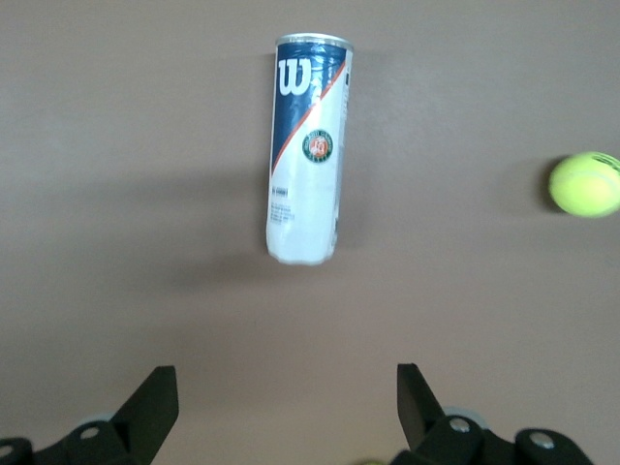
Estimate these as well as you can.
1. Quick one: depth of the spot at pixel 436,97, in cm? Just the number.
39.9
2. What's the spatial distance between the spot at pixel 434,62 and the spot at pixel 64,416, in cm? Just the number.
62.7
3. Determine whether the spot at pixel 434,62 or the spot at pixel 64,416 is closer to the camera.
spot at pixel 434,62
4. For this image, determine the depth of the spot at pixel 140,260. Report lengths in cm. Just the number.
44.0
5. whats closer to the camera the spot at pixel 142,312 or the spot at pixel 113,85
spot at pixel 113,85
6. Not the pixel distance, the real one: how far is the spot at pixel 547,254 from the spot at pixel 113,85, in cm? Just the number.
52.5
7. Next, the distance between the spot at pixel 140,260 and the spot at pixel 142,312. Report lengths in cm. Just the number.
6.7
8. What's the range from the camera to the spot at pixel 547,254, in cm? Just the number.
44.0
